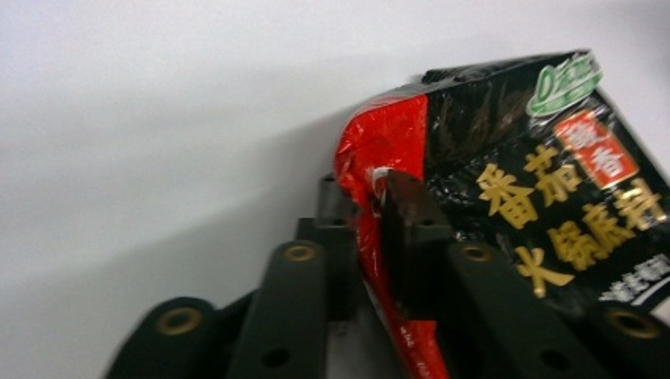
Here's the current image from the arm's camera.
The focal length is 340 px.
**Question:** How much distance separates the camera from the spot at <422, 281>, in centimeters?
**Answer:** 7.6 cm.

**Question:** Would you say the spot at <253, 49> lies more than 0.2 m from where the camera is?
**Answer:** No.

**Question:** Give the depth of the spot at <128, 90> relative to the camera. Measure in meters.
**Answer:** 0.109 m.

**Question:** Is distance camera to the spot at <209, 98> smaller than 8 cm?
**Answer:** No.

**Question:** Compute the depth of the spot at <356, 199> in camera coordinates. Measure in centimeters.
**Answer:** 9.1 cm.

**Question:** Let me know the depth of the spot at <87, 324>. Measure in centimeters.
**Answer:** 8.5 cm.

